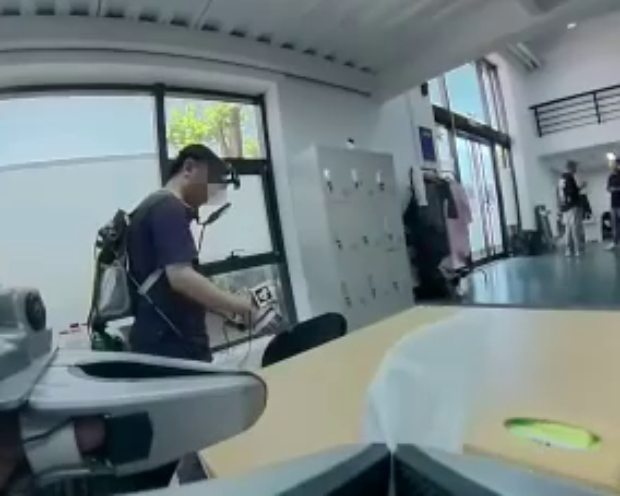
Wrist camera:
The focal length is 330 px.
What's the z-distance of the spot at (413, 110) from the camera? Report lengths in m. 3.756 meters, roughly.
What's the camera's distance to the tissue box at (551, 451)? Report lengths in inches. That's 8.3 inches.
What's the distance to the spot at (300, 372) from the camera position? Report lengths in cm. I'd say 81.8 centimeters.
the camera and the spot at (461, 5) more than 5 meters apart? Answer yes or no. no
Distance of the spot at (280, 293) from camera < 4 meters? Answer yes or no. yes
